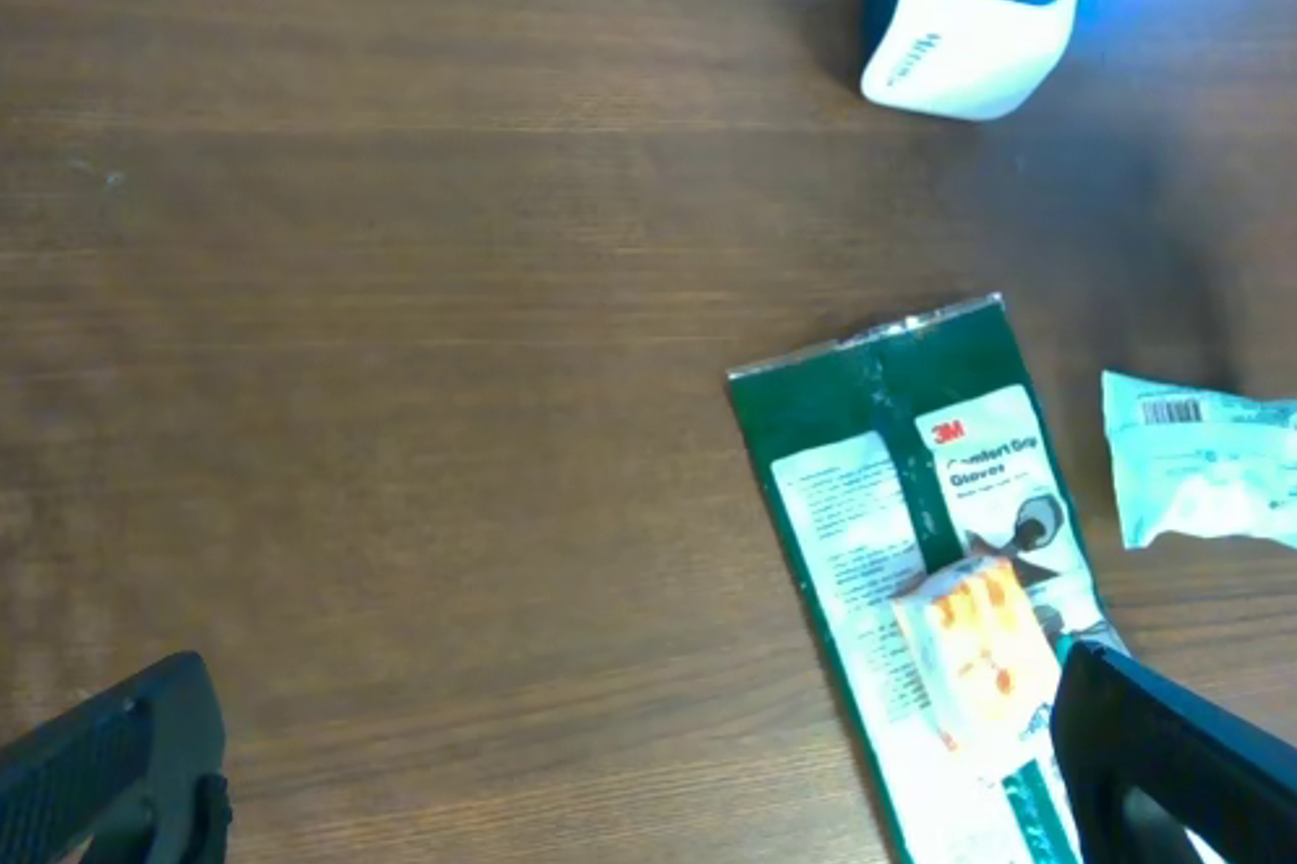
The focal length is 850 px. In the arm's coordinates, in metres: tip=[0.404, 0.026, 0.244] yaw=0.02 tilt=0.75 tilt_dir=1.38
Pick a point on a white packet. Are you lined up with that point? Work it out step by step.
White packet: at (1227, 460)
Spot straight below the gripper: (514, 654)
Error right in the image ~ 0.311 m
Error up in the image ~ 0.086 m
Image right, in the arm's axes = (cos(yaw), sin(yaw)) = (cos(0.02), sin(0.02)) = (1.000, 0.020)
Image up, in the arm's axes = (-sin(yaw), cos(yaw)) = (-0.020, 1.000)
Move = error right * image right + error up * image up = 0.311 * (1.000, 0.020) + 0.086 * (-0.020, 1.000) = (0.309, 0.092) m
New position = tip + move = (0.404, 0.026) + (0.309, 0.092) = (0.713, 0.118) m
Distance to move = sqrt(0.309**2 + 0.092**2) = 0.322 m
Lined up (within 0.02 m)? 0.322 >= 0.02, so no
